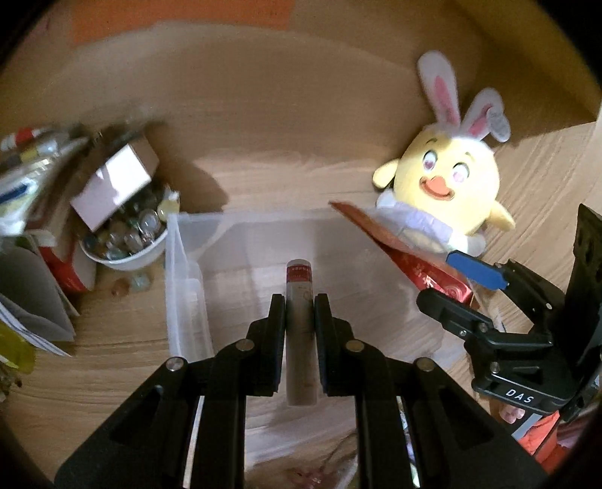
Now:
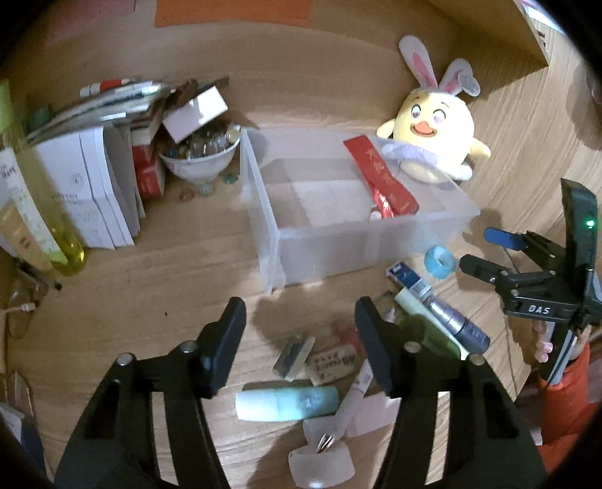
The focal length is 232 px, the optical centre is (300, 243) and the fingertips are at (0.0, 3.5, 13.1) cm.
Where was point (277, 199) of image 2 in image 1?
[227, 302]
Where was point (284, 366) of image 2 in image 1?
out of view
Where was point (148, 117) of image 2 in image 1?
[40, 219]
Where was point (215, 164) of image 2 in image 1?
[142, 260]
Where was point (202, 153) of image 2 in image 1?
[123, 248]
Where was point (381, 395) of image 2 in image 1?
out of view
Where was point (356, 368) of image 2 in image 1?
out of view
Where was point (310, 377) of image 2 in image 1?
out of view
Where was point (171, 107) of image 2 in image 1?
[77, 182]
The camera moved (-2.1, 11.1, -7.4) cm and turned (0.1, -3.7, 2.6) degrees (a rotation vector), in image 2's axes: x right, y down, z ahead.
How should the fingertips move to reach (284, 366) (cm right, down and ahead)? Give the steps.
Match in image 1: out of view, so can't triangulate
Estimated depth ≈ 13.7 cm
Right of the camera ≈ -1.1 cm
Down from the camera ≈ 8.1 cm
Offset = (right, down, depth) - fingertips = (-1.1, 8.1, 13.7) - (0.0, 3.5, 13.1) = (-1.1, 4.6, 0.6) cm
Is that point where the fingertips would close? no
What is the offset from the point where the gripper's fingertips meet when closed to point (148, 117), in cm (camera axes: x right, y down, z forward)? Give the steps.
Match in image 1: (40, 219)
Lens distortion: too large to triangulate
Estimated depth ≈ 16.0 cm
Right of the camera ≈ -14.5 cm
Down from the camera ≈ -11.9 cm
Offset = (right, down, depth) - fingertips = (-14.5, -11.9, 16.0) - (0.0, 3.5, 13.1) = (-14.5, -15.4, 2.9) cm
Is that point where the fingertips would close? no
